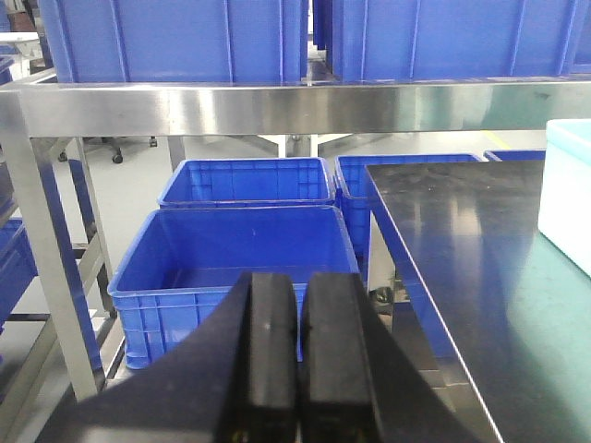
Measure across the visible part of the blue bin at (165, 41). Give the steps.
True size: about 33.3 cm
Edges: (49, 41), (306, 41)
Apparent size = 306 - 49 = 257 px
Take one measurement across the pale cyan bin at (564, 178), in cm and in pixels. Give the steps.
True size: about 11.3 cm
Edges: (564, 120), (564, 253)
Apparent size = 253 - 120 = 133 px
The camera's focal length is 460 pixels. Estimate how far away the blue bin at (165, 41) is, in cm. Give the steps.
Distance from the camera = focal length * true size / apparent size = 460 * 33.3 / 257 = 59.6 cm
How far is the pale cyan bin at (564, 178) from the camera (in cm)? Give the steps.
Distance from the camera = focal length * true size / apparent size = 460 * 11.3 / 133 = 39.1 cm
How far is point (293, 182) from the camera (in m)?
1.280
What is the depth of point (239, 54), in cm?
58.1
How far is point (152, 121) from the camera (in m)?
0.568
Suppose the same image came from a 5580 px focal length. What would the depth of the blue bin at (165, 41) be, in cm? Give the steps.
Distance from the camera = focal length * true size / apparent size = 5580 * 33.3 / 257 = 723.0 cm
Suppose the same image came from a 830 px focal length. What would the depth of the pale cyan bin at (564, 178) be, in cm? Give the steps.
Distance from the camera = focal length * true size / apparent size = 830 * 11.3 / 133 = 70.5 cm
